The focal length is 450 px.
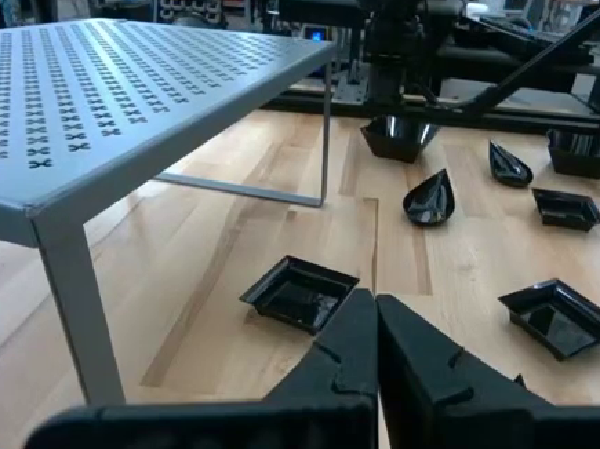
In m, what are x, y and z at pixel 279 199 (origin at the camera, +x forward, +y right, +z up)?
(0.478, -0.021, 0.027)

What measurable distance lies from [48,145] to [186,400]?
161mm

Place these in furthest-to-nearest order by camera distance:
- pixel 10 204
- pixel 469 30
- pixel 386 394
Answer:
pixel 469 30 → pixel 10 204 → pixel 386 394

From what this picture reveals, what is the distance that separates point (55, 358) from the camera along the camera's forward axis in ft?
0.947

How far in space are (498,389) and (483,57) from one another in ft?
3.939

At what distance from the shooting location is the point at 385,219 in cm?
44.5

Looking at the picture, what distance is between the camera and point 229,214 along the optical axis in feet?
1.477

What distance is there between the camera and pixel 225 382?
10.50 inches

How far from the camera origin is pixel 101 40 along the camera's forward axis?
1.125ft

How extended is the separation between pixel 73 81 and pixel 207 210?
0.740 ft

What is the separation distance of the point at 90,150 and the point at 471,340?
0.255 m

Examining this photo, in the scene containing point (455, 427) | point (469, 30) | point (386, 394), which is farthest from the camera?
point (469, 30)

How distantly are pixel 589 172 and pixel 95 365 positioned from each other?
61.5cm

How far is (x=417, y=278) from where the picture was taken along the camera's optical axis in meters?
0.357

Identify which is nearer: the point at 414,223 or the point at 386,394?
the point at 386,394

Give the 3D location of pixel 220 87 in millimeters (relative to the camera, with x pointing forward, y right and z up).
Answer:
(236, -40, 71)

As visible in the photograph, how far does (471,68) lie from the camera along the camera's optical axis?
43.32 inches

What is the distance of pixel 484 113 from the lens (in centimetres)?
76.4

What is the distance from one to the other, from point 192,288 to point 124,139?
0.197m

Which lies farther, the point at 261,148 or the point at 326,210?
the point at 261,148

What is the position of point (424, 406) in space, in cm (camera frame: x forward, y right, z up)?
(6.4, 1.9, -2.7)

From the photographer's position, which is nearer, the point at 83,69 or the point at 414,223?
the point at 83,69

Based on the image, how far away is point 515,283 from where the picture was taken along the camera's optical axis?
0.352 m
